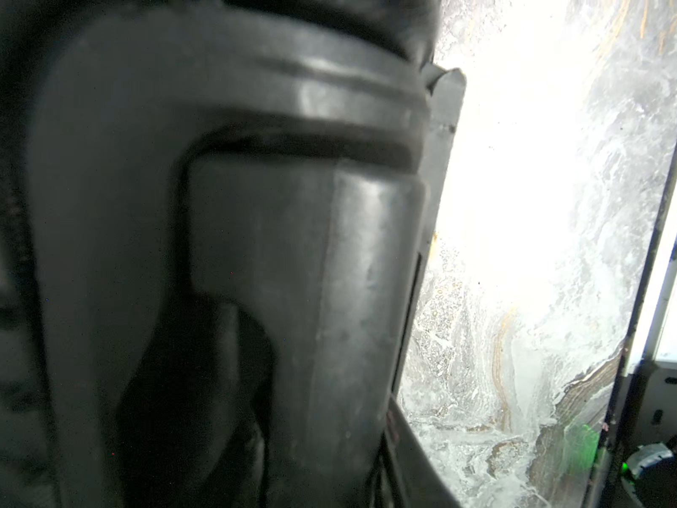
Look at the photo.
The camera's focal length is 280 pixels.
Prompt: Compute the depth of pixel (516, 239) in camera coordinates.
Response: 0.252 m or so.

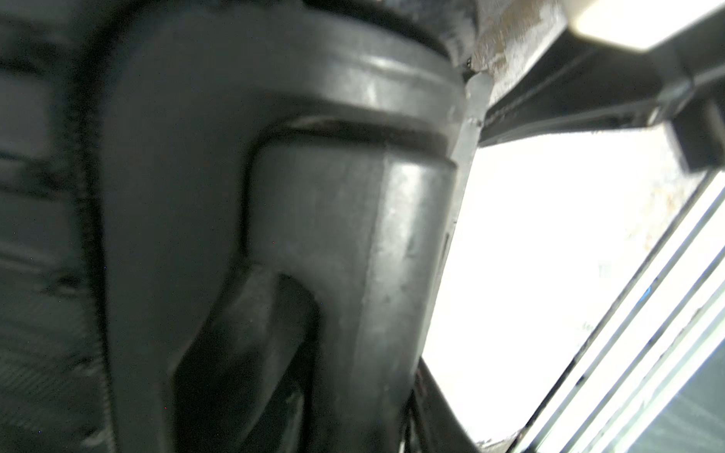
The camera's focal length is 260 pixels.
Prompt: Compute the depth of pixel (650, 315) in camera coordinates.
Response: 0.253 m or so.

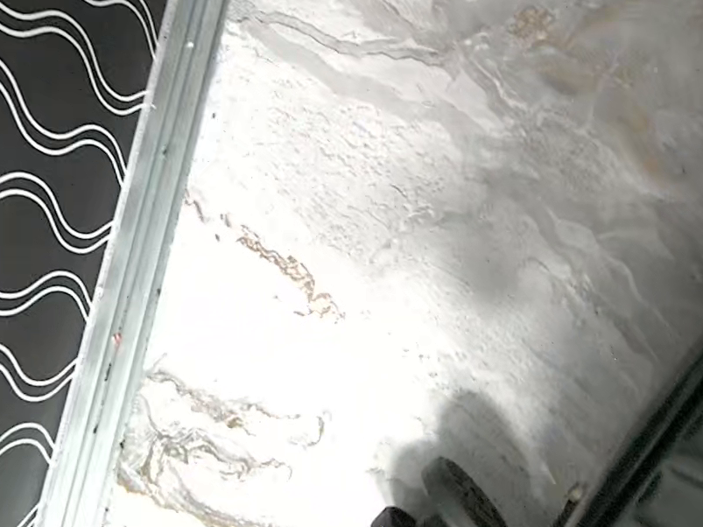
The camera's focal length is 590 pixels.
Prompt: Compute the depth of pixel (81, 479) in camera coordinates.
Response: 0.345 m or so.

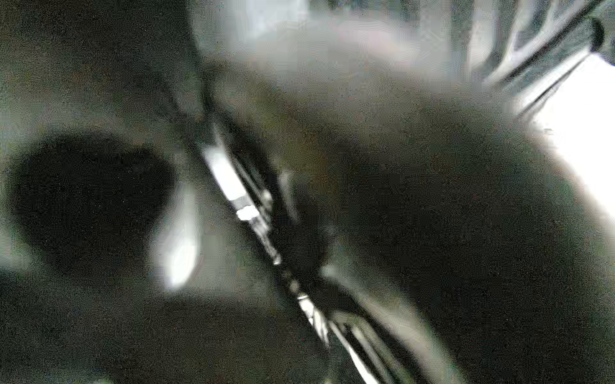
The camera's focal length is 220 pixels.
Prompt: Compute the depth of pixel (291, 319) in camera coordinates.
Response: 0.075 m or so.

